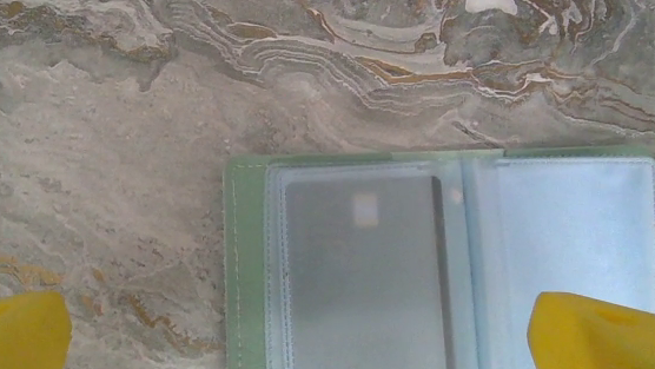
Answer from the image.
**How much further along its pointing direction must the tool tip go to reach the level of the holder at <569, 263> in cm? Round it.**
Approx. 6 centimetres

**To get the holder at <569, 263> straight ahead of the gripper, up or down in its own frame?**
Down

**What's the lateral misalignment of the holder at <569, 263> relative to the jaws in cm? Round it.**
Right by 10 centimetres

